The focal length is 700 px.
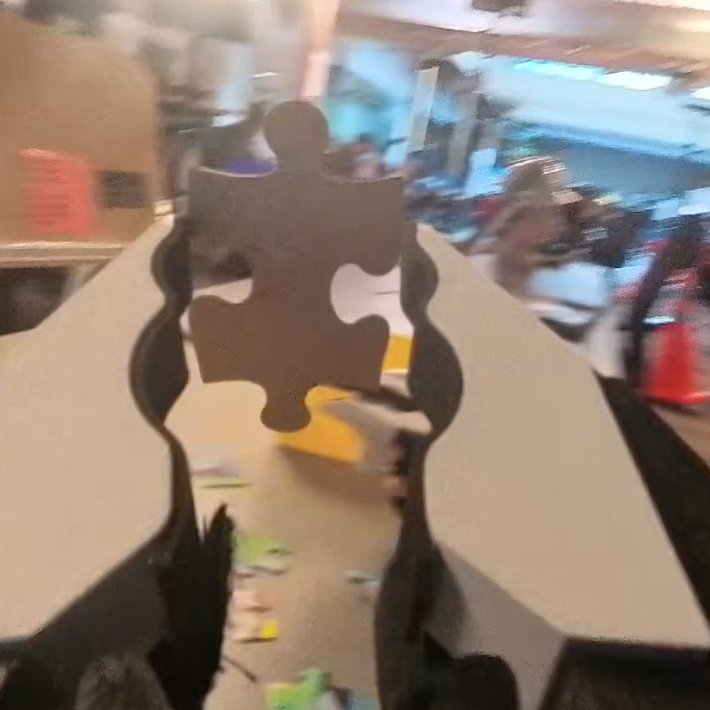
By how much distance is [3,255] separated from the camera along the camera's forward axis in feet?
1.962

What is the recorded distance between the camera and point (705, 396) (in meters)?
4.071

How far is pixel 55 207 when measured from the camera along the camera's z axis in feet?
2.174

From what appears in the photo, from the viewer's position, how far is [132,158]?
2.459 ft

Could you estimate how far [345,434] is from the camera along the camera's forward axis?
2.365 ft

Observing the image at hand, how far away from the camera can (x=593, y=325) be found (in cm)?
177.0

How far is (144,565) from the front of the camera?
69 millimetres
